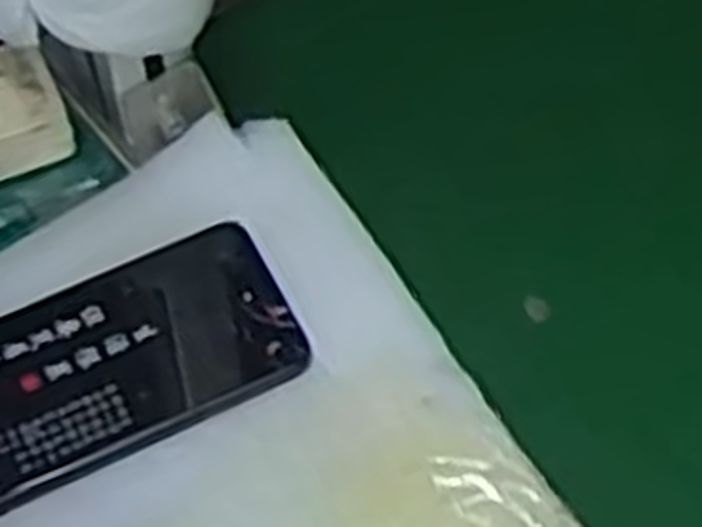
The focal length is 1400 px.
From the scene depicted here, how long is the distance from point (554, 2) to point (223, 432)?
325 mm

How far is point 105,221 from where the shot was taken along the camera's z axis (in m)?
0.590

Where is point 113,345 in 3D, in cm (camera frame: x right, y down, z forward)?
(-9.5, 3.3, 55.6)

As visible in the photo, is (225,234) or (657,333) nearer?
(225,234)

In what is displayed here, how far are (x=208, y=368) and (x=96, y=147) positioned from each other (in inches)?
5.63

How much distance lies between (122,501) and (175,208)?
12.9cm

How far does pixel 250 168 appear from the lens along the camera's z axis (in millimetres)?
599

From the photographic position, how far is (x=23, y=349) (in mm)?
558

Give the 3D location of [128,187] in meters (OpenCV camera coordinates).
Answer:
(-0.096, -0.033, 0.603)

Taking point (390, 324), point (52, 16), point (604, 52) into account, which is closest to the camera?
point (52, 16)

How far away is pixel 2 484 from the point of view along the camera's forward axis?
52.9 cm

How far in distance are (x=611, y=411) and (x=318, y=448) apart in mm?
309

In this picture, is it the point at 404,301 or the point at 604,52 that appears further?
the point at 604,52

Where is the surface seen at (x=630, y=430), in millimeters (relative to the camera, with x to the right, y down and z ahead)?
(160, 96, 808)

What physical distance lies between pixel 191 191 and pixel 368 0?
183mm

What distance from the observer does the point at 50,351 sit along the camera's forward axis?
55.7 cm

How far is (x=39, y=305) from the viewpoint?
0.565 m

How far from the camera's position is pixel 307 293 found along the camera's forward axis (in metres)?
0.580

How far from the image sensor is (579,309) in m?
0.803

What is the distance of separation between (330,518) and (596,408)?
316 mm

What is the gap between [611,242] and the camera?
78.9 cm

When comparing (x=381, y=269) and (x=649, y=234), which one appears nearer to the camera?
(x=381, y=269)

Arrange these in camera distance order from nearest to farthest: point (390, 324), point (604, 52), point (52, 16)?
point (52, 16) < point (390, 324) < point (604, 52)
